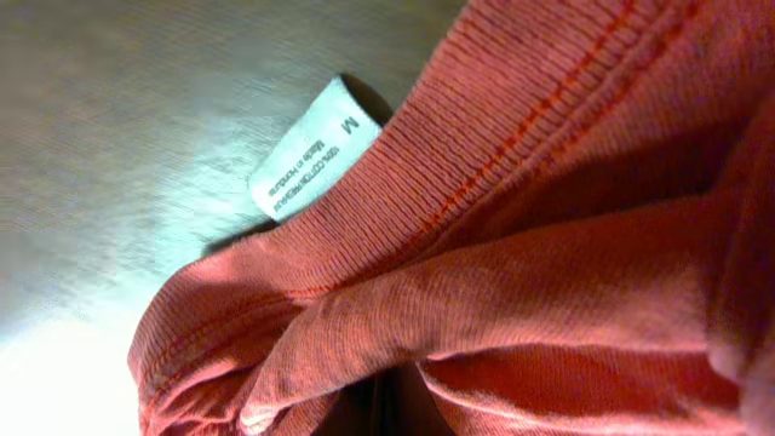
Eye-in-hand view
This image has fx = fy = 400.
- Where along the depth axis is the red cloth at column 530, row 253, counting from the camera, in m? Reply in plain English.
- The depth of the red cloth at column 530, row 253 is 0.068m.
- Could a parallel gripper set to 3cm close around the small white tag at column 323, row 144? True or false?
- true
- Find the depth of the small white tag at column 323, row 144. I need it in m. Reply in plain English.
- Along the camera's viewing axis, the small white tag at column 323, row 144 is 0.073m out.
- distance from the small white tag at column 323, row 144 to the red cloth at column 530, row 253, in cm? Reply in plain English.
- The straight-line distance between the small white tag at column 323, row 144 and the red cloth at column 530, row 253 is 4.2cm.
